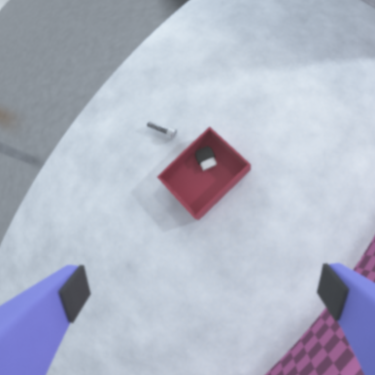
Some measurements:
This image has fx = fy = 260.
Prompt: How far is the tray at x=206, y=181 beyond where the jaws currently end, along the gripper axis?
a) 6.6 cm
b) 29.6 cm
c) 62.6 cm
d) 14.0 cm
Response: b) 29.6 cm

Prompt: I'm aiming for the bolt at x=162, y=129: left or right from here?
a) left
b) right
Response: a) left

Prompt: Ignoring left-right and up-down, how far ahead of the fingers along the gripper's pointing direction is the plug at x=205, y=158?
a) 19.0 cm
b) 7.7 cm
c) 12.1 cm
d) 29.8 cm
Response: d) 29.8 cm

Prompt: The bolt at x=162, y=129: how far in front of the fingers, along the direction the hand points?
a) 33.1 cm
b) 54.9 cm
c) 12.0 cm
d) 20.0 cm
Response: a) 33.1 cm

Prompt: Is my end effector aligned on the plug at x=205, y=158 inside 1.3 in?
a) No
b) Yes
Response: b) Yes

